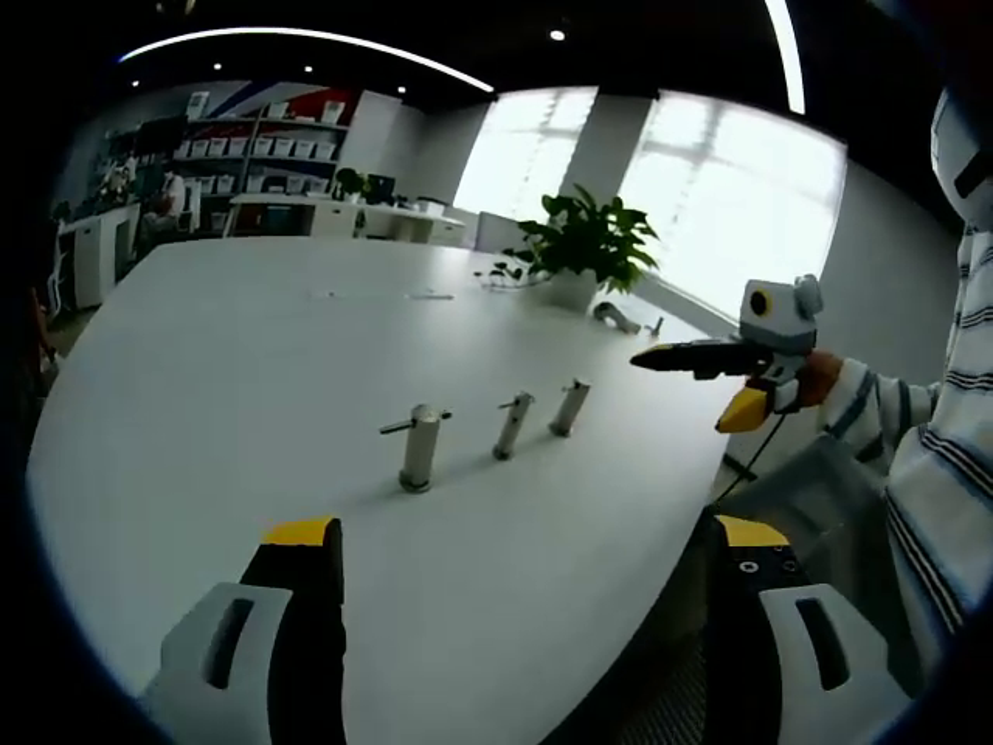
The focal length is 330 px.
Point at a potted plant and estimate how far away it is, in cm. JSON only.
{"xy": [584, 249], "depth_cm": 84.8}
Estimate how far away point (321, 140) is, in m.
3.263
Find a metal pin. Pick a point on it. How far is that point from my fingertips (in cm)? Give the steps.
Where the fingertips would meet: pixel (528, 534), depth ~ 11.6 cm
Metal pin: pixel (570, 407), depth ~ 33.1 cm
Ahead = object depth - fingertip depth = 33.1 - 11.6 = 21.5 cm
Right of the fingertips ~ 4.8 cm
Down from the fingertips ~ -3.1 cm
Total distance = sqrt(ahead**2 + right**2 + down**2) = sqrt(21.5**2 + 4.8**2 + (-3.1)**2) = 22.2 cm
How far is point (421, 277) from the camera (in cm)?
71.9
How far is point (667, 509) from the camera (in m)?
0.285
